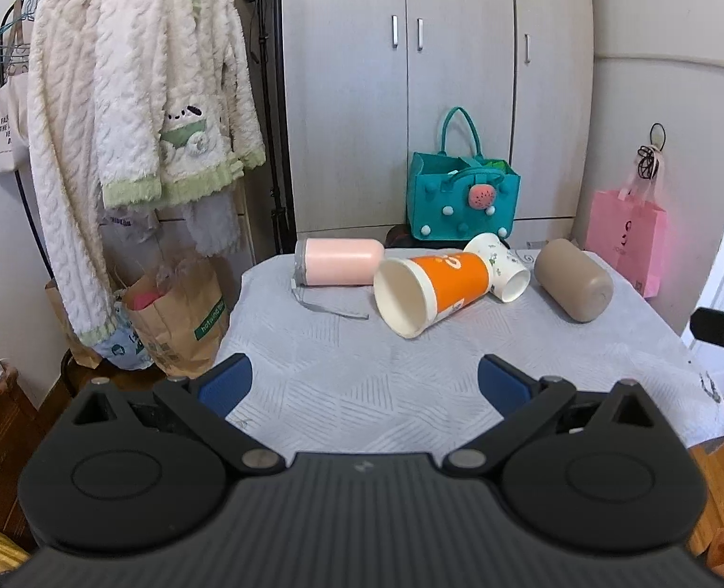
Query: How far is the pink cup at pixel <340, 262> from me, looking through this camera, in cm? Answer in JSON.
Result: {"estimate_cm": 45.5}
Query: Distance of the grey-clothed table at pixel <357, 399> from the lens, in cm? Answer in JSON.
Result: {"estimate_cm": 32.1}
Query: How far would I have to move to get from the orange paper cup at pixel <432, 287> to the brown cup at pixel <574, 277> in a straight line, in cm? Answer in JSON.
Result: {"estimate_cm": 20.1}
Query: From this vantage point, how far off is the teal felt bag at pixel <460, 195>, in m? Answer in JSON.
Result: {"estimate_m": 0.874}
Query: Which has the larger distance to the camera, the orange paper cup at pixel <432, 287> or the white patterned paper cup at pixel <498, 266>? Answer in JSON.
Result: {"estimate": "white patterned paper cup"}
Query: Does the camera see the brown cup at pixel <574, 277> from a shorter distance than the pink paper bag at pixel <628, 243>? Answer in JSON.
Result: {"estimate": true}
